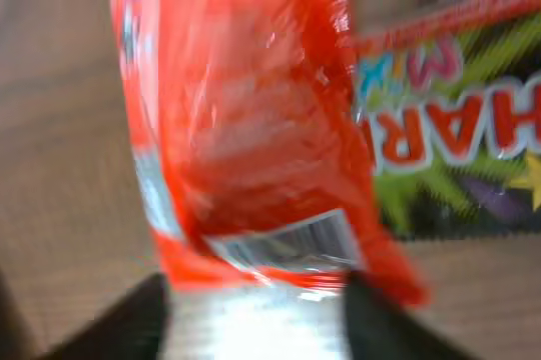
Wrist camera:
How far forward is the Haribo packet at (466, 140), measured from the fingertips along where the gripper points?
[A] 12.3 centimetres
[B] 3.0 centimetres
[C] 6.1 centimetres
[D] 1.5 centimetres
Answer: [B] 3.0 centimetres
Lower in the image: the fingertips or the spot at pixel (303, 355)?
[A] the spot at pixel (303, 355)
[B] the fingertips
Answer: [A] the spot at pixel (303, 355)
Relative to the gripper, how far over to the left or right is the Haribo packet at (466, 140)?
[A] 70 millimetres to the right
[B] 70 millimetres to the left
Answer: [A] 70 millimetres to the right
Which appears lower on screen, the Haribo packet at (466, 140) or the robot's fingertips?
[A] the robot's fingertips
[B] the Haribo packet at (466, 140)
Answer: [A] the robot's fingertips
